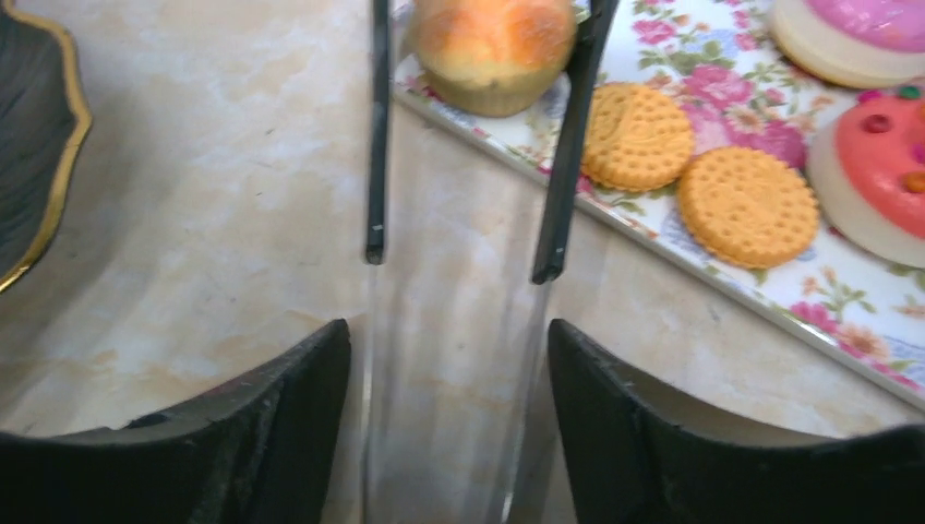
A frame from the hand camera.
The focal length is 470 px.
If the pink cake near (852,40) were pushed farther away from the gripper in the camera view, which side of the gripper would it end up on, left or right?
=> Right.
Does the pink cake fall inside the right half of the frame?
=> Yes.
Moving the gold-rimmed scalloped plate near (46,119) the least distance sideways to touch a side border, which border, right or left, would it touch?
=> Left.
